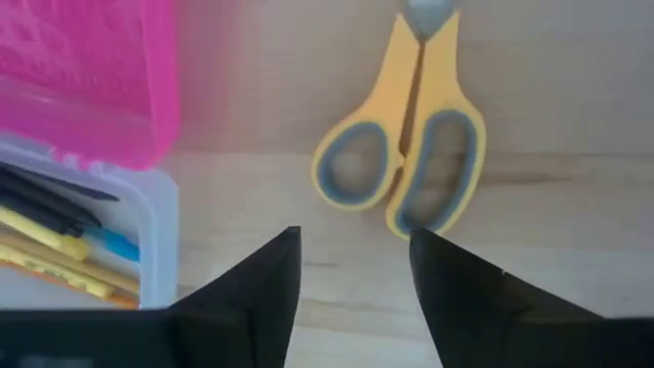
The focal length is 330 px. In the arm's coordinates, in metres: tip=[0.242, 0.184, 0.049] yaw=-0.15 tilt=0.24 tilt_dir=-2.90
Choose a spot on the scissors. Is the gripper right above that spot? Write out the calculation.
Scissors: at (410, 153)
Where the gripper would land: (373, 172)
Error right in the picture ≈ 0.016 m
Error up in the picture ≈ 0.010 m
Picture right, in the arm's axes = (cos(yaw), sin(yaw)) = (cos(-0.15), sin(-0.15)) = (0.989, -0.149)
Picture up, in the arm's axes = (-sin(yaw), cos(yaw)) = (0.149, 0.989)
Move = error right × picture right + error up × picture up = 0.016 × (0.989, -0.149) + 0.010 × (0.149, 0.989) = (0.017, 0.008) m
Goal = tip + move = (0.242, 0.184) + (0.017, 0.008) = (0.259, 0.192) m
Distance to move = √(0.017² + 0.008²) = 0.019 m
Lined up (within 0.02 m)? 0.019 < 0.02, so yes
